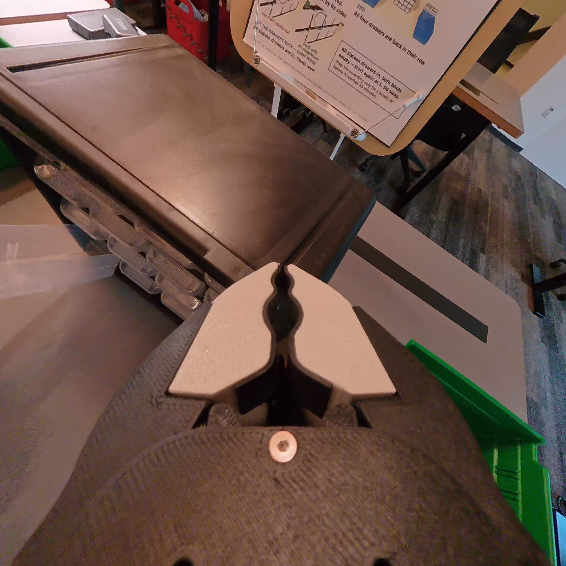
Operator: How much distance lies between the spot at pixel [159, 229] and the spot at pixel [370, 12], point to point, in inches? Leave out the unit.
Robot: 16
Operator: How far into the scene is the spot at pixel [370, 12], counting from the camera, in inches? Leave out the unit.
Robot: 12
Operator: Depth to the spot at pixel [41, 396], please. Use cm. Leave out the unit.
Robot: 25
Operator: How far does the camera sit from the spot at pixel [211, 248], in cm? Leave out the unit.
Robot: 14
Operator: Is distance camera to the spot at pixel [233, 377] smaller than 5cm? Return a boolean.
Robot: False
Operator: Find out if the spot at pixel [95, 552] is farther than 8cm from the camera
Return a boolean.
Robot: False
